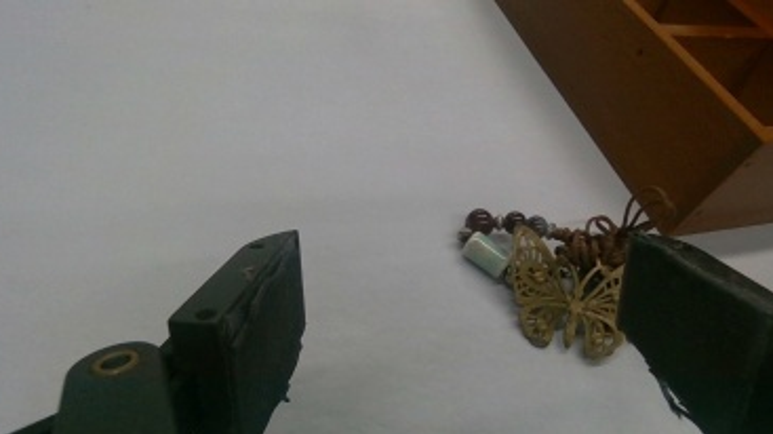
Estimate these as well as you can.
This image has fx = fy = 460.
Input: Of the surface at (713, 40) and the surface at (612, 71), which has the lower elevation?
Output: the surface at (612, 71)
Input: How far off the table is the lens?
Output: 123 millimeters
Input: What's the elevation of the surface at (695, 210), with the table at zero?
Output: 16 millimeters
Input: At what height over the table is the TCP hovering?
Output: 32 millimeters
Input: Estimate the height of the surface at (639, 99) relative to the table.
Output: 29 millimeters
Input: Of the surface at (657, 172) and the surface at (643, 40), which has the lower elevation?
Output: the surface at (657, 172)
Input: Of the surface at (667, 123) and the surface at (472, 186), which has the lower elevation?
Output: the surface at (472, 186)
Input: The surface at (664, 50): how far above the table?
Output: 48 millimeters
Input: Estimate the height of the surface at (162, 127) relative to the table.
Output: 0 millimeters
